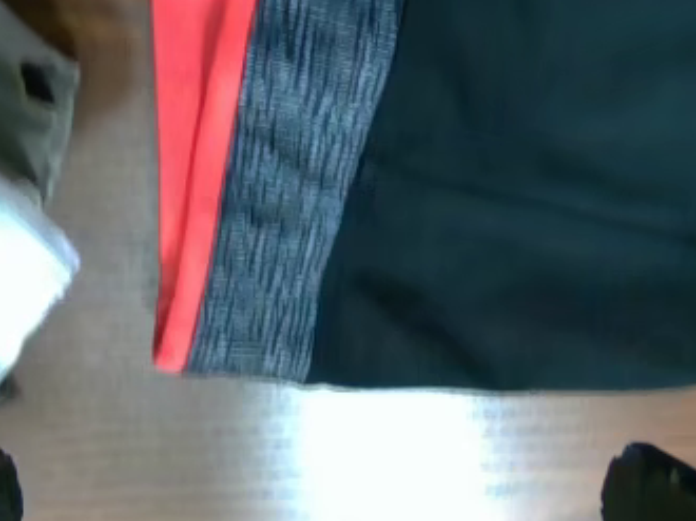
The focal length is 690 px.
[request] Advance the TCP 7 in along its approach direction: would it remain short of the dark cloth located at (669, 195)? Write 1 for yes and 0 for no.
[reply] 0
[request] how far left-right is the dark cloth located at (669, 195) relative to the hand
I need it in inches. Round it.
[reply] Right by 4 in.
